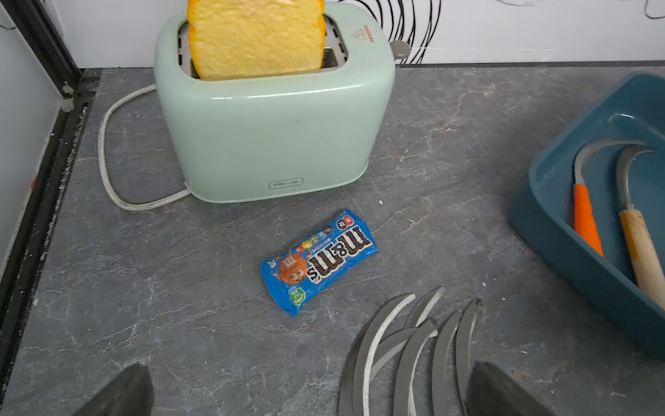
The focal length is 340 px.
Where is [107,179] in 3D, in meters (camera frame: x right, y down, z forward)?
(-0.267, -0.032, 0.388)

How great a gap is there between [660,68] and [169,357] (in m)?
0.90

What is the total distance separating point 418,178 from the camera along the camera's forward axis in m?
0.46

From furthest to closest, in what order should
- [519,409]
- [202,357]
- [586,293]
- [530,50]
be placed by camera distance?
[530,50] → [586,293] → [202,357] → [519,409]

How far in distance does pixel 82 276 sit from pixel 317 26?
1.068ft

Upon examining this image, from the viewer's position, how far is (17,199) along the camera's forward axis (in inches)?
15.76

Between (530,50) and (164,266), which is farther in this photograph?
(530,50)

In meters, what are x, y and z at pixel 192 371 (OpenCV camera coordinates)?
(-0.131, 0.141, 0.321)

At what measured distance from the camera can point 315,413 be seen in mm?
323

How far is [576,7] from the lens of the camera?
1.880 ft

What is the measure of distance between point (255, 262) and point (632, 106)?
595 mm

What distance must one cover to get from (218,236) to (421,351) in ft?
0.79

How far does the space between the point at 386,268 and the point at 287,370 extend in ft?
0.47

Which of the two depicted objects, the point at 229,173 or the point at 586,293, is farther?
the point at 586,293

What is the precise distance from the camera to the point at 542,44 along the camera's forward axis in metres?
0.62

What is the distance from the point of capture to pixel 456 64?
595 millimetres

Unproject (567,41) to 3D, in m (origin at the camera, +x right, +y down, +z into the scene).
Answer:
(0.415, -0.279, 0.625)

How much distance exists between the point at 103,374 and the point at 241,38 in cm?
30.2

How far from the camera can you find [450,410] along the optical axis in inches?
13.46

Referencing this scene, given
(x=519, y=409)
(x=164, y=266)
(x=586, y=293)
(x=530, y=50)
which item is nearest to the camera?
(x=519, y=409)

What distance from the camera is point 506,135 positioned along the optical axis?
20.48 inches

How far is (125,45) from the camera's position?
48.5 cm
